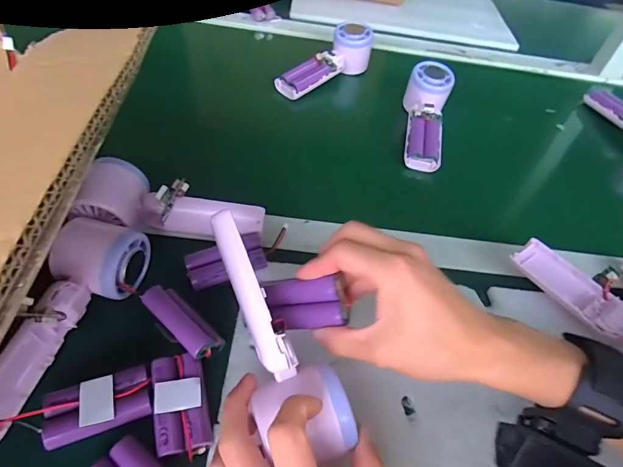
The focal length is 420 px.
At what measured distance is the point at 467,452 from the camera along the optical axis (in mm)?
301

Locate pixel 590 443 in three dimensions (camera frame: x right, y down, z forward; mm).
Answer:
(166, 125, 252)

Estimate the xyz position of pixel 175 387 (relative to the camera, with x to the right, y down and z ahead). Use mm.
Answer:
(-95, 107, 295)

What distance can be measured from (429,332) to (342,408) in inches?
2.67

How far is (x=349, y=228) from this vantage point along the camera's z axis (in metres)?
0.283

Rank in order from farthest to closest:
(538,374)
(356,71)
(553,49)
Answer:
(553,49)
(356,71)
(538,374)

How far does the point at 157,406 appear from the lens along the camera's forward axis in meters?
0.286

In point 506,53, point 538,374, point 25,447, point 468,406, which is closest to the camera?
point 538,374

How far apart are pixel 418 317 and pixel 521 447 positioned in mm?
99

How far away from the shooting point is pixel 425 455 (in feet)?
0.981

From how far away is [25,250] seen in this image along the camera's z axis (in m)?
0.138

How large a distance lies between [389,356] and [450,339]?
0.038m

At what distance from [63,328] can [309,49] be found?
0.575 m

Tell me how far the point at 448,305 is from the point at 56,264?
28.3cm

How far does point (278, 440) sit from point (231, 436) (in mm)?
37

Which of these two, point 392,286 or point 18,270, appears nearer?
point 18,270

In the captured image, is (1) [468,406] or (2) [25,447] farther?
(1) [468,406]

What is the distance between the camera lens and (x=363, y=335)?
26.1cm

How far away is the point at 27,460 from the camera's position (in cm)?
27.1

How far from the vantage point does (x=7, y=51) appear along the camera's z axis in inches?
11.07

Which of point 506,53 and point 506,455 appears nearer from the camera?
point 506,455

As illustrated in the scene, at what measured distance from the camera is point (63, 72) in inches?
11.52

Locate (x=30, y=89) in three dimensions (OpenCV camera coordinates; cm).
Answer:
(-18.1, -9.3, 27.2)
